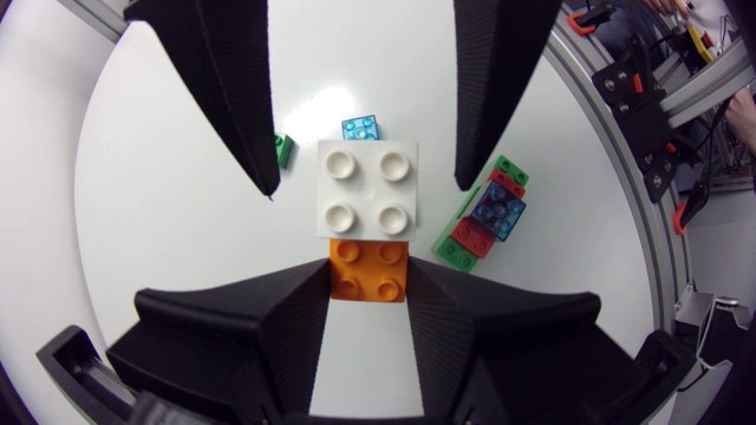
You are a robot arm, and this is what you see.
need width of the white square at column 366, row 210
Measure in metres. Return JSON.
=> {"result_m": 0.030}
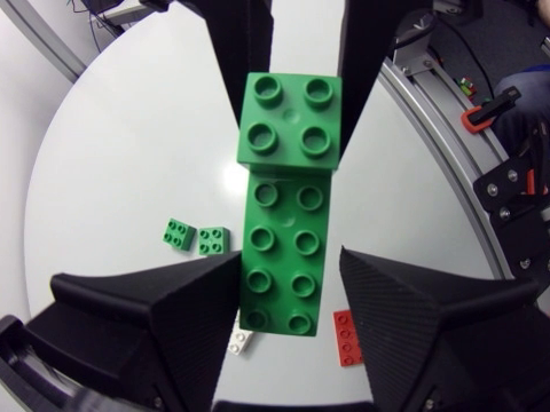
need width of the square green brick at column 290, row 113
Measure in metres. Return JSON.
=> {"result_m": 0.032}
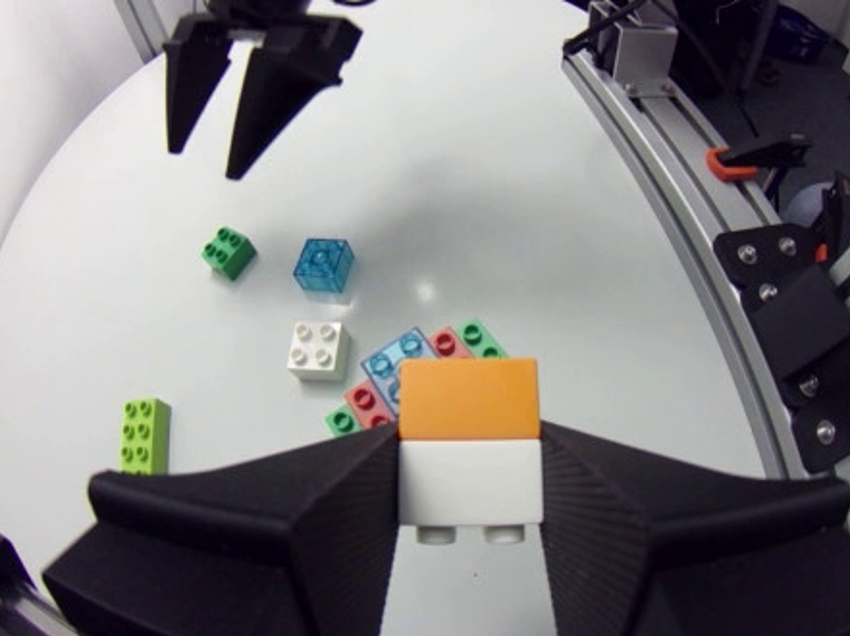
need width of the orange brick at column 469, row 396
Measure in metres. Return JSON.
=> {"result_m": 0.018}
